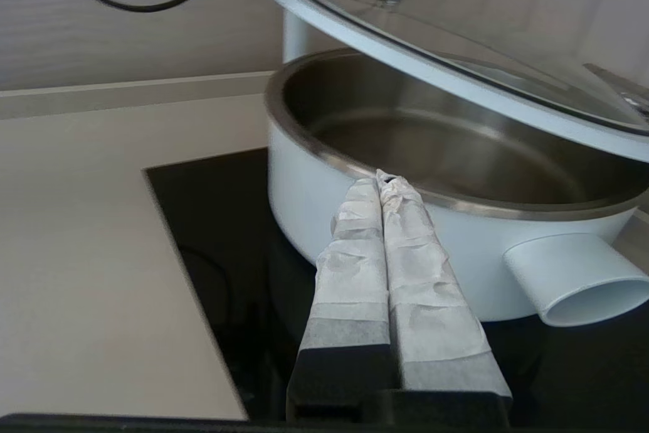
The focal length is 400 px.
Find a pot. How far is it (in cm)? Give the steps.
Pixel: (518, 234)
Opposite edges: (270, 131), (645, 274)
Size in pixels = √((645 − 270)² + (274 − 131)²) = 401 px
Actual size ≈ 26.0 cm
Distance = focal length × actual size ÷ size in pixels = 400 × 26.0 ÷ 401 = 25.9 cm
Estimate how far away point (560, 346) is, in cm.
28.9
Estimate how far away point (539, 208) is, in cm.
23.9
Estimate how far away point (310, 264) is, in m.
0.326
